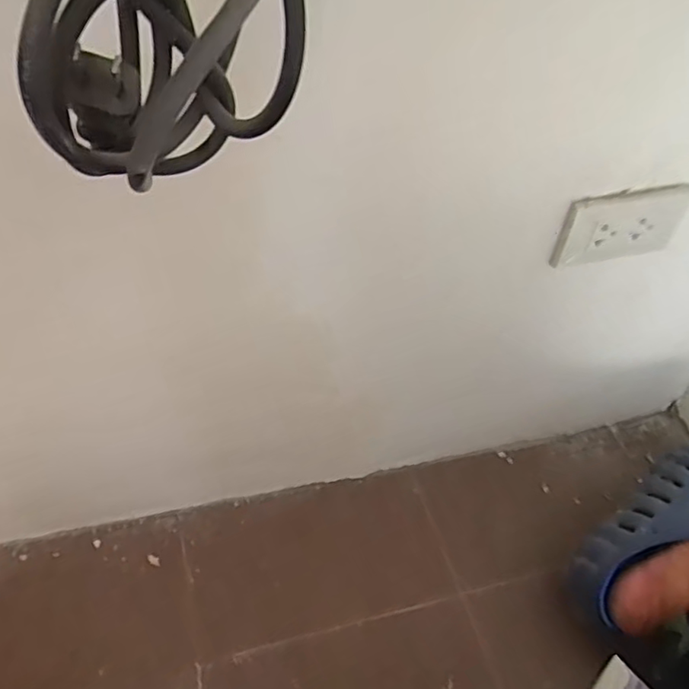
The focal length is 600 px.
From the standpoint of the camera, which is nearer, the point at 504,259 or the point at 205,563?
the point at 504,259

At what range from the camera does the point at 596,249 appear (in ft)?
1.99

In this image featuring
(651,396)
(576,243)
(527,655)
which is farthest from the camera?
(651,396)

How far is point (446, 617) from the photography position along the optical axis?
70.2cm

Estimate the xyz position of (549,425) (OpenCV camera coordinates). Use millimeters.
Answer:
(311, 125, 910)

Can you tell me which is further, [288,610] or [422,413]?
[422,413]

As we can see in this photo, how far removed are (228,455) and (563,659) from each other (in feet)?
1.54

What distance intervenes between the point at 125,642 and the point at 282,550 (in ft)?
0.67

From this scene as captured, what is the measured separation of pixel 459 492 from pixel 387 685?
27.6cm

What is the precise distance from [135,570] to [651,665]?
59.1 centimetres

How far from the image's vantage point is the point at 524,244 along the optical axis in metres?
0.62

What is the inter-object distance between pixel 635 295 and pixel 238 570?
58.2 cm

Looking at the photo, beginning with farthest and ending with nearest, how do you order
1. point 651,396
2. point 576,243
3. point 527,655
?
point 651,396 → point 527,655 → point 576,243

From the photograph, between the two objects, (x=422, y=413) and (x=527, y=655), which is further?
(x=422, y=413)

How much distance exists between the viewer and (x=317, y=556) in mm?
728

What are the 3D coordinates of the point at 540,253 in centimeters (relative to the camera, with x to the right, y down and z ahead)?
(19.8, -9.2, 61.6)

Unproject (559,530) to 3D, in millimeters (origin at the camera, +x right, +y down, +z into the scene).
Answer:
(296, 257, 819)

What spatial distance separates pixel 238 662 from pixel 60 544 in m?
0.28

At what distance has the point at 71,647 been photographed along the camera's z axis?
2.140 ft

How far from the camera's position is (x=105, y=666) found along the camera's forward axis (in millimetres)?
639

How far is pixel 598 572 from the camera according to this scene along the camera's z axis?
2.202ft

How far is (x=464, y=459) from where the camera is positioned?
870mm

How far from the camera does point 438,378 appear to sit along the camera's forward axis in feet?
2.45
